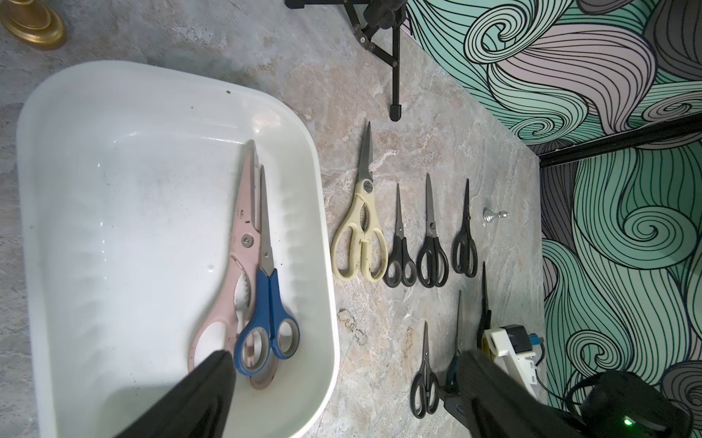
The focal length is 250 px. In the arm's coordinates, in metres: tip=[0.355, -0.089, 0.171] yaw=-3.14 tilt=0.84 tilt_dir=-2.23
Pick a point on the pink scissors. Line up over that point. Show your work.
Pink scissors: pixel (245, 242)
Spot straight below the gripper: (251, 307)
Gap right in the image ≈ -0.008 m
Gap up in the image ≈ 0.054 m
Image right, in the arm's axes = (cos(yaw), sin(yaw)) = (cos(-3.14), sin(-3.14)) = (-1.000, -0.002)
Image up, in the arm's axes = (-sin(yaw), cos(yaw)) = (0.002, -1.000)
Move = gap right × image right + gap up × image up = -0.008 × (-1.000, -0.002) + 0.054 × (0.002, -1.000) = (0.008, -0.054) m
Goal = tip + move = (0.355, -0.089) + (0.008, -0.054) = (0.363, -0.143) m
Distance to move = √(0.008² + (-0.054)²) = 0.055 m
Already lined up (within 0.02 m)? 0.055 ≥ 0.02, so no
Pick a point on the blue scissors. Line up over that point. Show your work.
Blue scissors: pixel (269, 317)
Spot straight below the gripper: (251, 307)
Gap right in the image ≈ 0.015 m
Gap up in the image ≈ -0.008 m
Image right, in the arm's axes = (cos(yaw), sin(yaw)) = (cos(-3.14), sin(-3.14)) = (-1.000, -0.002)
Image up, in the arm's axes = (-sin(yaw), cos(yaw)) = (0.002, -1.000)
Move = gap right × image right + gap up × image up = 0.015 × (-1.000, -0.002) + (-0.008) × (0.002, -1.000) = (-0.015, 0.008) m
Goal = tip + move = (0.355, -0.089) + (-0.015, 0.008) = (0.340, -0.081) m
Distance to move = √((-0.015)² + 0.008²) = 0.017 m
Already lined up (within 0.02 m)? 0.017 < 0.02, so yes
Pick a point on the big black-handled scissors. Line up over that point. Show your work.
Big black-handled scissors: pixel (464, 253)
Spot straight below the gripper: (251, 307)
Gap right in the image ≈ 0.365 m
Gap up in the image ≈ 0.054 m
Image right, in the arm's axes = (cos(yaw), sin(yaw)) = (cos(-3.14), sin(-3.14)) = (-1.000, -0.002)
Image up, in the arm's axes = (-sin(yaw), cos(yaw)) = (0.002, -1.000)
Move = gap right × image right + gap up × image up = 0.365 × (-1.000, -0.002) + 0.054 × (0.002, -1.000) = (-0.365, -0.055) m
Goal = tip + move = (0.355, -0.089) + (-0.365, -0.055) = (-0.010, -0.144) m
Distance to move = √((-0.365)² + (-0.055)²) = 0.369 m
Already lined up (within 0.02 m)? 0.369 ≥ 0.02, so no
